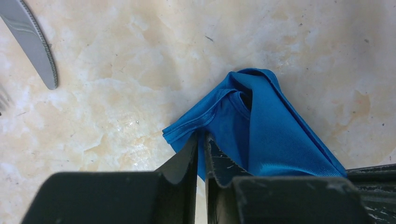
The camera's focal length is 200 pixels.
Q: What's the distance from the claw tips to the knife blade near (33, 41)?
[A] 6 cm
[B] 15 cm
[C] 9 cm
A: B
